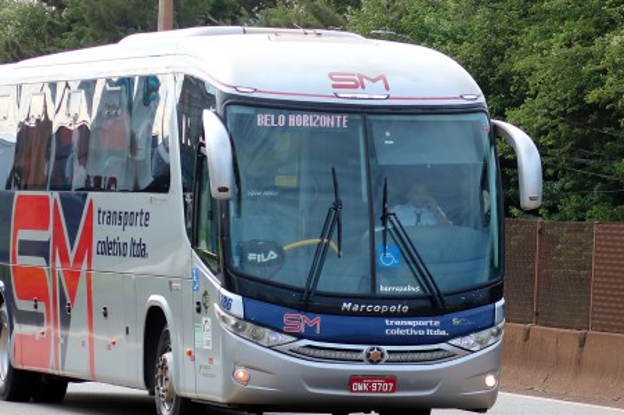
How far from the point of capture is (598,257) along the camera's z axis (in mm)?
24139

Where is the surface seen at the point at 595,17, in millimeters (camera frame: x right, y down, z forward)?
(5907, -3963, 40628)

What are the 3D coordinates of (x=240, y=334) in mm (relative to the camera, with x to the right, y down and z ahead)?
(-572, 1007, 15460)

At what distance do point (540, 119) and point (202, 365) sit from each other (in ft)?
85.8

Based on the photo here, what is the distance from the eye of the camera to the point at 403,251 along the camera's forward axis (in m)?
15.8

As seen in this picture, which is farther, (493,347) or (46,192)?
(46,192)

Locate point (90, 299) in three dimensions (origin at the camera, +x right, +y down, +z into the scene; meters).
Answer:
(-2.14, 0.89, 18.77)

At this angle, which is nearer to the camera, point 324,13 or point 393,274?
point 393,274

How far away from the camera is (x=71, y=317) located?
19268 mm

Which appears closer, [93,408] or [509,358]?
[93,408]

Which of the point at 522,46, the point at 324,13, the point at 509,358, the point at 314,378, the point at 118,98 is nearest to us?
the point at 314,378

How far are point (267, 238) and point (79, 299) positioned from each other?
407 centimetres

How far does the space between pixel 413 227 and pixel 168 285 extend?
91.3 inches

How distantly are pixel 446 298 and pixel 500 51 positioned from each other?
33.6m

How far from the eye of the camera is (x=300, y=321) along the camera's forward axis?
50.7ft

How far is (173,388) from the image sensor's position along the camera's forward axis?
1650 cm

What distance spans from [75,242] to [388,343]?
15.3 feet

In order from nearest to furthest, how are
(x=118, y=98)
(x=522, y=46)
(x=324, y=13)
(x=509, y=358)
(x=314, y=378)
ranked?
(x=314, y=378) → (x=118, y=98) → (x=509, y=358) → (x=522, y=46) → (x=324, y=13)

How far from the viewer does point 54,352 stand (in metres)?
19.5

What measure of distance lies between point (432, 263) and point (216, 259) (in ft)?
5.76

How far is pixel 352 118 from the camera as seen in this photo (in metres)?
16.0

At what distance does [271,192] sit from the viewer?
15676 mm

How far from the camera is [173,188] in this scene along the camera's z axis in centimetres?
1670
